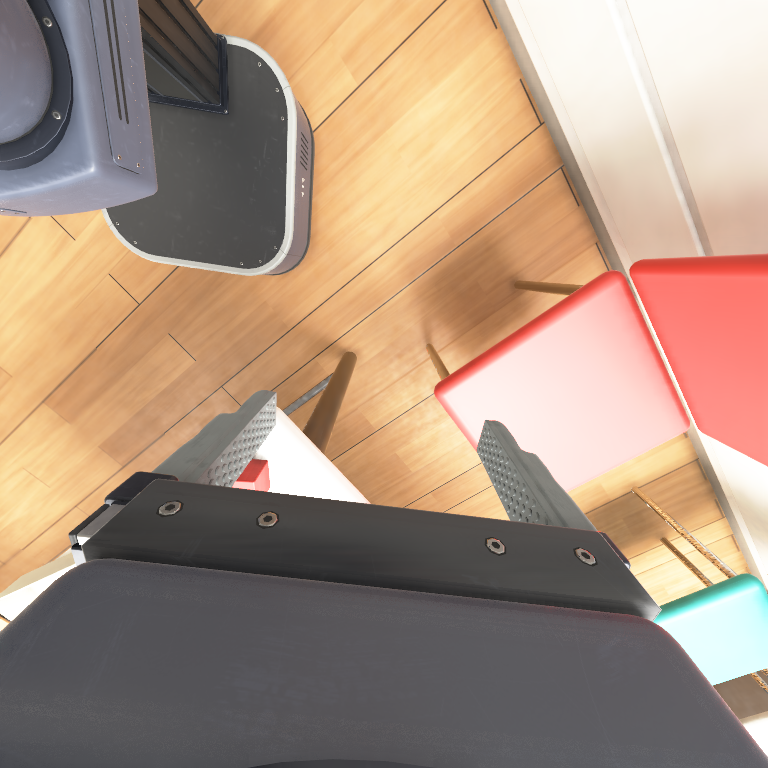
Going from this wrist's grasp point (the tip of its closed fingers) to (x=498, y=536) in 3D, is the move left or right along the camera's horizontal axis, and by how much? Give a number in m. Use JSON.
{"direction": "right", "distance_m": 0.029}

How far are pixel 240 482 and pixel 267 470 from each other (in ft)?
0.142

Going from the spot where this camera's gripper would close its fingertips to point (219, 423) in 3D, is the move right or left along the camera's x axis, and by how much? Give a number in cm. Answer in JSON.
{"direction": "left", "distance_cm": 6.3}

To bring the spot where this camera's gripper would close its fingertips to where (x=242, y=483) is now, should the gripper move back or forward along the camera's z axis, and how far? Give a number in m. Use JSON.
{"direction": "forward", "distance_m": 0.192}

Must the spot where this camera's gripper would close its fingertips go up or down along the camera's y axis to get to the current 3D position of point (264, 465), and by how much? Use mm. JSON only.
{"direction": "down", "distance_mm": 83}

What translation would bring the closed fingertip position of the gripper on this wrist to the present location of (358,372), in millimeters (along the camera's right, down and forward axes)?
(-95, -65, 990)

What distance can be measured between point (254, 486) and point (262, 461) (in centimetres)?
4.0

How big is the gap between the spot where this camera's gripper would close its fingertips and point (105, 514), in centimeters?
11.2

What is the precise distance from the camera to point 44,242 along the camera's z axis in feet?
3.300

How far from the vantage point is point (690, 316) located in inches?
19.44

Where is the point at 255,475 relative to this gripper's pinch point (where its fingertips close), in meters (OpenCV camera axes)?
(-0.153, 0.090, 0.201)

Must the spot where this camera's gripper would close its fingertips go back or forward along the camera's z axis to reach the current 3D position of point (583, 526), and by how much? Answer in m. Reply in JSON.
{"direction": "back", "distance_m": 0.068}

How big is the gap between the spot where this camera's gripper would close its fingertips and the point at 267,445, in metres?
0.276

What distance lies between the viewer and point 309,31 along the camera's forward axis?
813 millimetres

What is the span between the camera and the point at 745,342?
43.5cm

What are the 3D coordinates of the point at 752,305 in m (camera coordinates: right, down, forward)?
(0.480, -0.102, 0.393)

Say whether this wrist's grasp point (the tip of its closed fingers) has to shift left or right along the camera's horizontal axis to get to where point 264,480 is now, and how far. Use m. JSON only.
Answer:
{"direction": "left", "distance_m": 0.151}

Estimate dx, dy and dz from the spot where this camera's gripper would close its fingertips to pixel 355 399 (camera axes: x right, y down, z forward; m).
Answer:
(-0.111, 0.041, 1.030)

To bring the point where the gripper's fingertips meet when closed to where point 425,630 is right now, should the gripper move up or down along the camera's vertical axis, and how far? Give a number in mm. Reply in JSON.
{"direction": "down", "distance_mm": 19}

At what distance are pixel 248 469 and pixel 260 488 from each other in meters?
0.028
